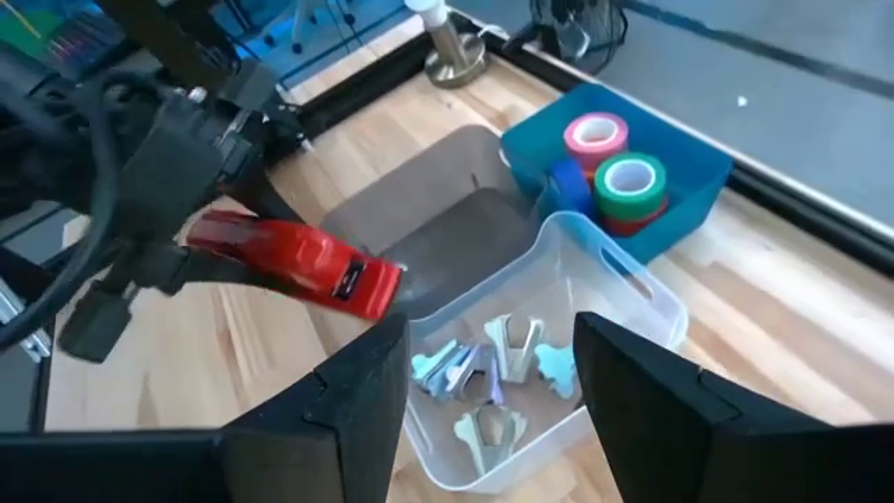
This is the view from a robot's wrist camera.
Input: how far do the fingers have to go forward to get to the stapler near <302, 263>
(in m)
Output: 0.137 m
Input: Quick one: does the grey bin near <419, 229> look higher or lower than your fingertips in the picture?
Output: higher
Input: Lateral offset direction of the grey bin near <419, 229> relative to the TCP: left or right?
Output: left
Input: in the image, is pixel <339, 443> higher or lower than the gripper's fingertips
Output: lower
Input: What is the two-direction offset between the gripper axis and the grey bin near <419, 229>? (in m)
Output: left: 0.052 m, then down: 0.102 m
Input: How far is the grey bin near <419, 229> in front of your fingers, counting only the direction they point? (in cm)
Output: 39.4 cm
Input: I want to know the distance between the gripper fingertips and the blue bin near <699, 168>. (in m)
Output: 0.365 m
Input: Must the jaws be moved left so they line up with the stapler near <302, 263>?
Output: yes
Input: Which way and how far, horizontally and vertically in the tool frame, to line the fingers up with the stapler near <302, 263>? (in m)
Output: left: 0.096 m, then down: 0.039 m
